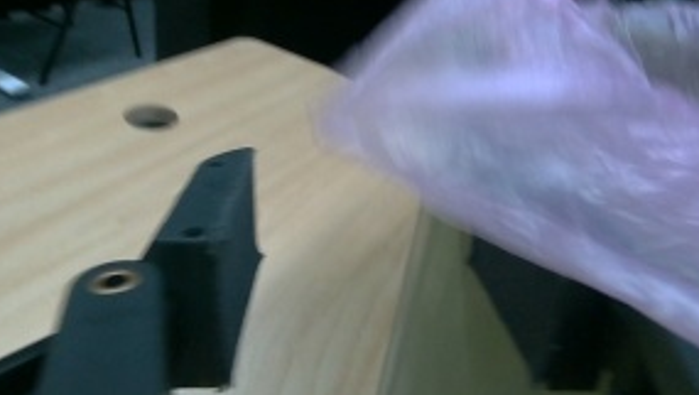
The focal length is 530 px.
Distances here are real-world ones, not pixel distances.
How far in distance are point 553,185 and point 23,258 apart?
0.341m

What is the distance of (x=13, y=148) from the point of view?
41.2 cm

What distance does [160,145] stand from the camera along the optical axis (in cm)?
45.5

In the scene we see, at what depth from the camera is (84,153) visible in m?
0.427

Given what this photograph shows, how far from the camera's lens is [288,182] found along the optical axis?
0.449 metres

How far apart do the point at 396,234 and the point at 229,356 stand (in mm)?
340

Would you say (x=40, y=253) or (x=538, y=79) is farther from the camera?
(x=40, y=253)

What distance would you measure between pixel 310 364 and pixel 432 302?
133 mm

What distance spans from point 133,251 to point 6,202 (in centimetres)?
10.3

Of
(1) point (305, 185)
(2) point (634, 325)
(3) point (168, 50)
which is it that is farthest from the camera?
(3) point (168, 50)

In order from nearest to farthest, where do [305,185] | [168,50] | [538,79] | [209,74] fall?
[538,79] → [305,185] → [209,74] → [168,50]

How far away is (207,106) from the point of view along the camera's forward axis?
0.527 meters

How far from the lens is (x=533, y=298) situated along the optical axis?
0.083m

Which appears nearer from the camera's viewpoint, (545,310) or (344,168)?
(545,310)

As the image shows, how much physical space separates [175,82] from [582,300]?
0.551 metres

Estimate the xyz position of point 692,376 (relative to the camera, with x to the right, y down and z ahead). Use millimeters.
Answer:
(35, 18, 57)

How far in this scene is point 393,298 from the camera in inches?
14.28

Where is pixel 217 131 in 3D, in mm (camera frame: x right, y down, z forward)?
(-125, -62, 493)

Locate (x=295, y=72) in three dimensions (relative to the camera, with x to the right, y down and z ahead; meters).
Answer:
(-0.066, -0.152, 0.642)

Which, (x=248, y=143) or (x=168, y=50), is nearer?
(x=248, y=143)

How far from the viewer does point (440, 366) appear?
194 mm

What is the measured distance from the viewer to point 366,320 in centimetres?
34.2

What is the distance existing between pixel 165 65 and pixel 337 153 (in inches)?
9.51
